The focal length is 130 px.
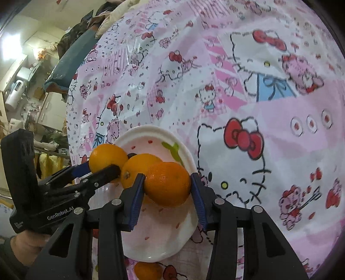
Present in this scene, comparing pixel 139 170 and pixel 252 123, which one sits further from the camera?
pixel 139 170

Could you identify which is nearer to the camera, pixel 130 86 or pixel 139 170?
pixel 139 170

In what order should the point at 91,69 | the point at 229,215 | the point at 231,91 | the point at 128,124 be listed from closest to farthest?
the point at 229,215, the point at 231,91, the point at 128,124, the point at 91,69

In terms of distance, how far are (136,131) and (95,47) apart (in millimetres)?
438

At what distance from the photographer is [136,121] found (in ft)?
0.682

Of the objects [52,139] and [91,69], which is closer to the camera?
[91,69]

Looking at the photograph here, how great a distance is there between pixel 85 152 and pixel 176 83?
0.264m

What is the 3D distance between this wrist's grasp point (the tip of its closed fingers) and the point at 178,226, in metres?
0.062

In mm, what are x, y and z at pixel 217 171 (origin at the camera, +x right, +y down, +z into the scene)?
(49, 28, 121)

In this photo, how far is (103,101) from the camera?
31.9 centimetres

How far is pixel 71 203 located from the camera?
0.295 ft

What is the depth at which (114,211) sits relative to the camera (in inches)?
2.57

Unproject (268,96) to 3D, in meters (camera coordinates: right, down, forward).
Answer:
(0.105, -0.049, 0.103)

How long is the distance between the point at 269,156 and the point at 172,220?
0.130 metres

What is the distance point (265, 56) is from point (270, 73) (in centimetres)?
2.9

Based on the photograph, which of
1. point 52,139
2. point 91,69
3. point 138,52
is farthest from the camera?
point 52,139

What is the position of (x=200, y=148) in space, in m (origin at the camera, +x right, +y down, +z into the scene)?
(0.036, 0.006, 0.141)

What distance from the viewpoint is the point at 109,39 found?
35.9cm

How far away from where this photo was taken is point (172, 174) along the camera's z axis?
4.03 inches

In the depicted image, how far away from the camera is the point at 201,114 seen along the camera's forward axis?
0.489ft

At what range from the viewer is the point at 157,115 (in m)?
0.200

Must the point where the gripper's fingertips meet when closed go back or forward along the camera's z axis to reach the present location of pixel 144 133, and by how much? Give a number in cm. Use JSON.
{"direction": "forward", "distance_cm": 6.2}

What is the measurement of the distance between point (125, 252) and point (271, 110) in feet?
0.842

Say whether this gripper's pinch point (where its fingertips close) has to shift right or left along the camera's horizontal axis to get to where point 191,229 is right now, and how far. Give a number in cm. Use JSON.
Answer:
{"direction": "right", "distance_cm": 2.3}

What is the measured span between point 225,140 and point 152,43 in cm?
27.9

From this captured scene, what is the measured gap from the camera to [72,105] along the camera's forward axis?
36.3cm

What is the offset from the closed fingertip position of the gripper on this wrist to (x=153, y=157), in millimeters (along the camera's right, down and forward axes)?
(-17, -21, 24)
